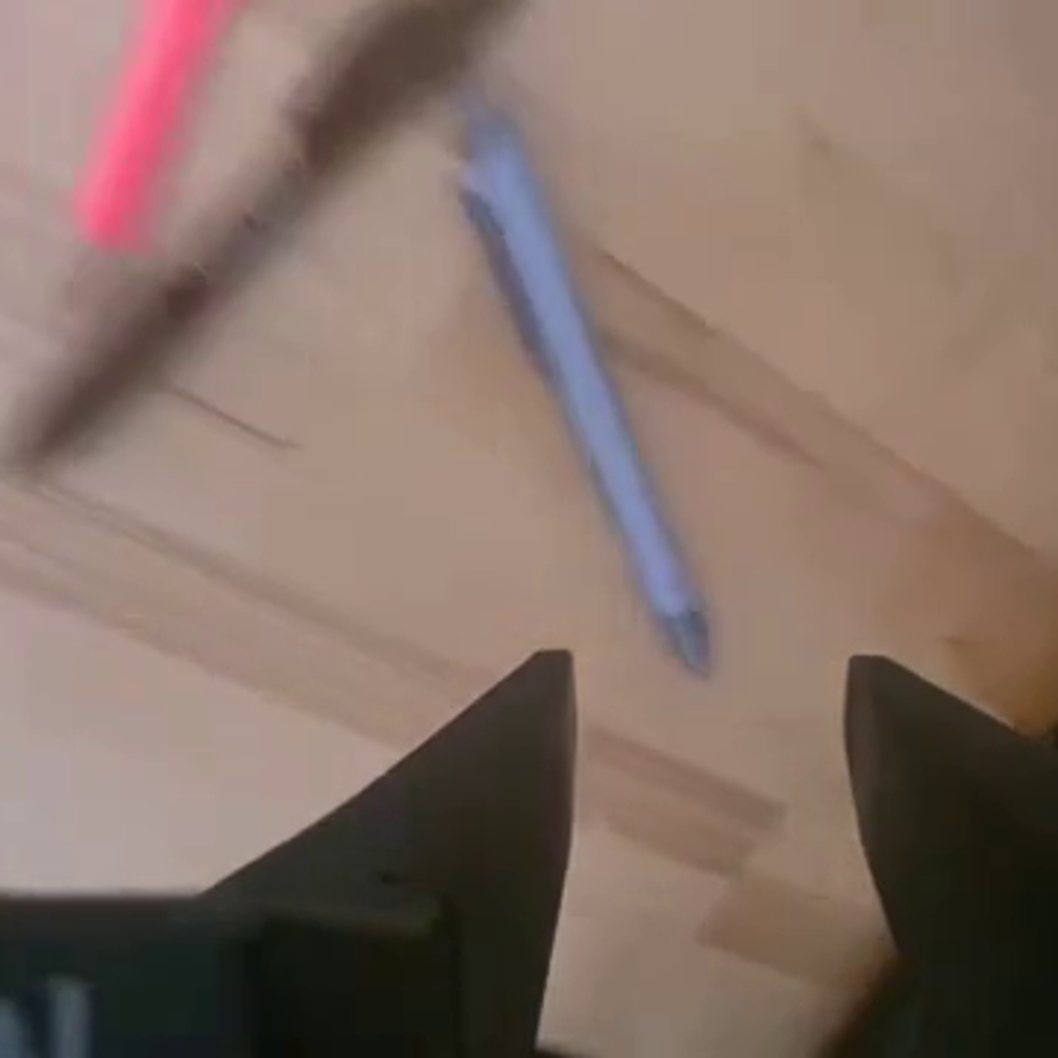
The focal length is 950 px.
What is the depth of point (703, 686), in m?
0.238
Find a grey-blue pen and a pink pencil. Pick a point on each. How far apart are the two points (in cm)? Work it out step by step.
Grey-blue pen: pixel (498, 174), depth ≈ 18.5 cm
Pink pencil: pixel (177, 57), depth ≈ 16.4 cm
Difference across the image ≈ 5.4 cm
Depth difference = 18.5 − 16.4 = 2.1 cm
Straight-line distance = √(difference across the image² + depth difference²) = √(5.4² + 2.1²) = 5.8 cm
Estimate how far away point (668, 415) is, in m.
0.212
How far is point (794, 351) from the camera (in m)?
0.217
